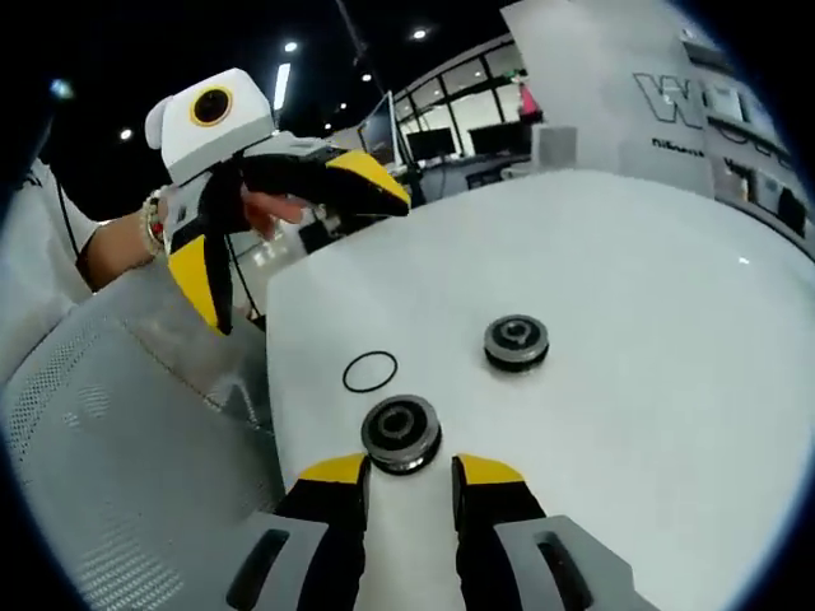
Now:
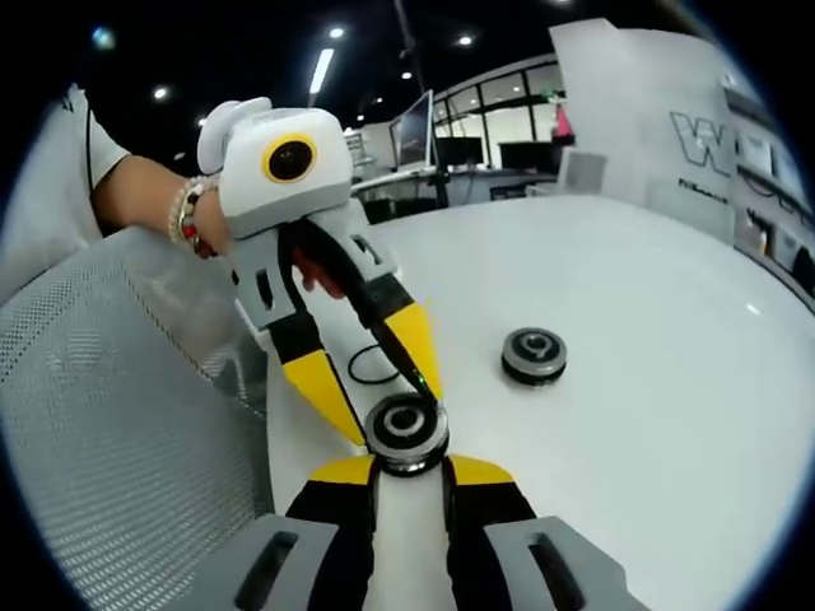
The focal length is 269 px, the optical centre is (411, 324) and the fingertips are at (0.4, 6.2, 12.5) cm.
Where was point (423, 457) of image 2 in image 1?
[416, 456]
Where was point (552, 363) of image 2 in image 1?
[534, 347]
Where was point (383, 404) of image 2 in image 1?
[377, 409]
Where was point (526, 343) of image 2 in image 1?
[506, 331]
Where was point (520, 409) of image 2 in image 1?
[506, 397]
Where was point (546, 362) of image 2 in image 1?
[528, 347]
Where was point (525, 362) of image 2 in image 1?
[507, 350]
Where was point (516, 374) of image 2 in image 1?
[500, 363]
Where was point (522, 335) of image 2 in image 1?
[502, 324]
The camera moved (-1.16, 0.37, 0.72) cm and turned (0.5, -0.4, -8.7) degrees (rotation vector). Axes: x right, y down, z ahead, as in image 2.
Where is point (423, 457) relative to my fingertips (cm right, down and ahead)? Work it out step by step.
In image 1: (416, 456)
Lens distortion: too large to triangulate
Depth by eye ≈ 10.9 cm
Right of the camera ≈ 0.5 cm
Down from the camera ≈ 5.9 cm
Offset = (right, down, depth) − fingertips = (0.5, 5.9, 10.9) − (0.4, 6.2, 12.5) = (0.1, -0.3, -1.6) cm
Between the fingers? yes
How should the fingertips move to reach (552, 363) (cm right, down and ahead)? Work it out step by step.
In image 1: (534, 347)
Lens distortion: too large to triangulate
Depth by eye ≈ 13.8 cm
Right of the camera ≈ 8.1 cm
Down from the camera ≈ 2.2 cm
Offset = (right, down, depth) − fingertips = (8.1, 2.2, 13.8) − (0.4, 6.2, 12.5) = (7.7, -4.0, 1.3) cm
Between the fingers? no
